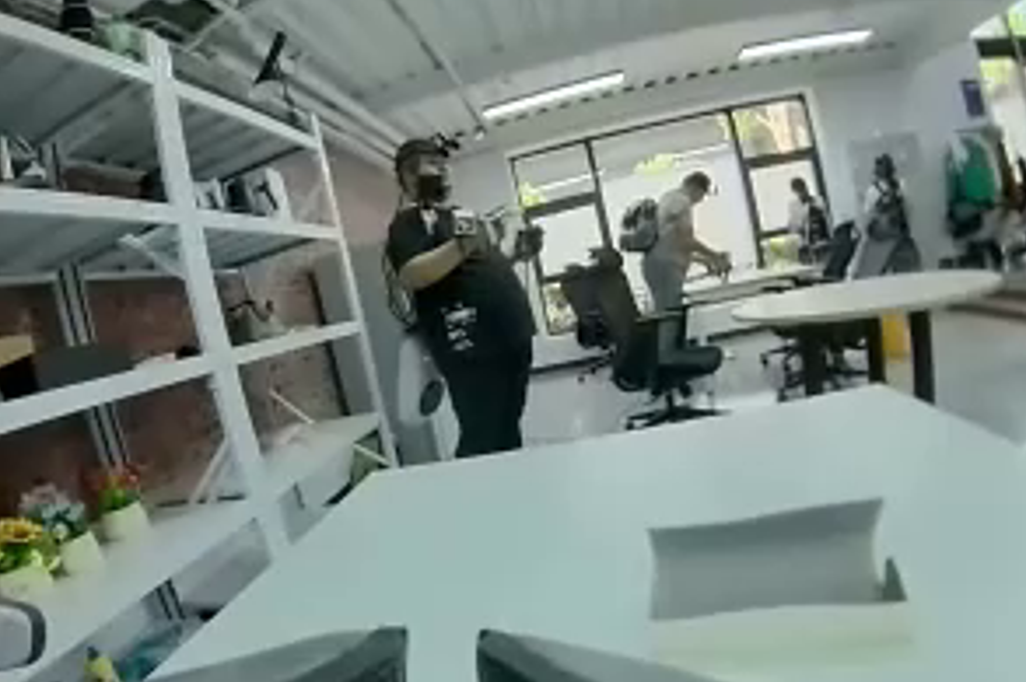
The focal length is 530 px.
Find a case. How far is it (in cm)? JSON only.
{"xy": [782, 561], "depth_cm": 33.5}
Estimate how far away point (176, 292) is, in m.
2.18
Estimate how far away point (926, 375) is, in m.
1.43
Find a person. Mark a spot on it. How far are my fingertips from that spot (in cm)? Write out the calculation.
Where the fingertips would meet: at (406, 629), depth ≈ 10.7 cm
Person: at (456, 334), depth ≈ 197.4 cm
Ahead = object depth - fingertip depth = 197.4 - 10.7 = 186.7 cm
Right of the fingertips ≈ 7.3 cm
Down from the fingertips ≈ -23.1 cm
Straight-line distance = √(ahead² + right² + down²) = √(186.7² + 7.3² + (-23.1)²) = 188.3 cm
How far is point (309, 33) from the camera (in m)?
2.96
